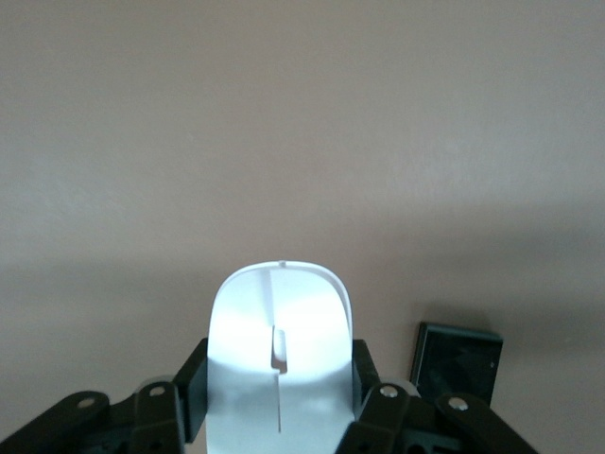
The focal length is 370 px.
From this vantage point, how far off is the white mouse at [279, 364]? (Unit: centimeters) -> about 13.6cm
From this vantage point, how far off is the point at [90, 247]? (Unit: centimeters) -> about 31.8cm
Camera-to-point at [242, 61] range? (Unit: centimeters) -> about 31.9cm
